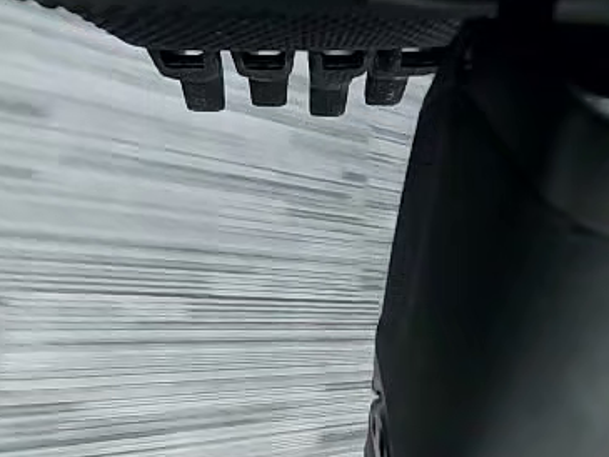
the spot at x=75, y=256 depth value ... 551 mm
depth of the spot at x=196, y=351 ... 633 mm
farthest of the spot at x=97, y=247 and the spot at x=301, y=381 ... the spot at x=301, y=381
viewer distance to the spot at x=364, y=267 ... 789 mm
